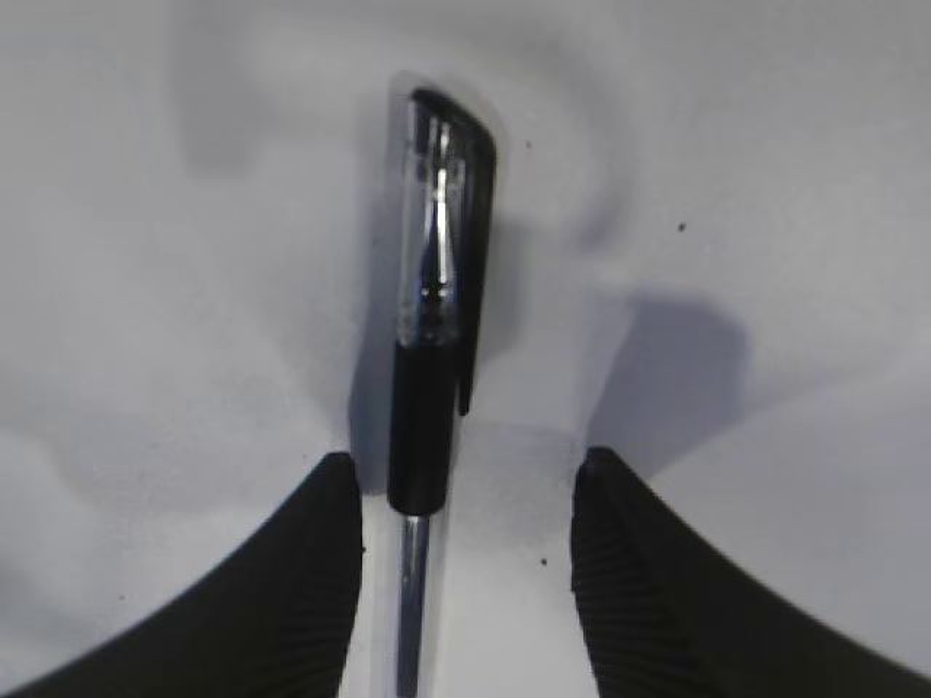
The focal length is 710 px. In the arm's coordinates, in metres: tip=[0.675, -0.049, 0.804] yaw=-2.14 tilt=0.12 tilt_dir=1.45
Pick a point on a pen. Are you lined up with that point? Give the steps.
Pen: pixel (451, 159)
Going straight down, the gripper lands at: (461, 467)
Offset right in the image ≈ -0.002 m
Offset up in the image ≈ 0.052 m
Image right, in the arm's axes = (cos(yaw), sin(yaw)) = (cos(-2.14), sin(-2.14)) = (-0.539, -0.842)
Image up, in the arm's axes = (-sin(yaw), cos(yaw)) = (0.842, -0.539)
Move = offset right · image right + offset up · image up = -0.002 · (-0.539, -0.842) + 0.052 · (0.842, -0.539) = (0.045, -0.026) m
New position = tip + move = (0.675, -0.049) + (0.045, -0.026) = (0.720, -0.075) m
Length of the move = √(0.045² + (-0.026)²) = 0.052 m
Lined up (within 0.02 m)? 0.052 ≥ 0.02, so no
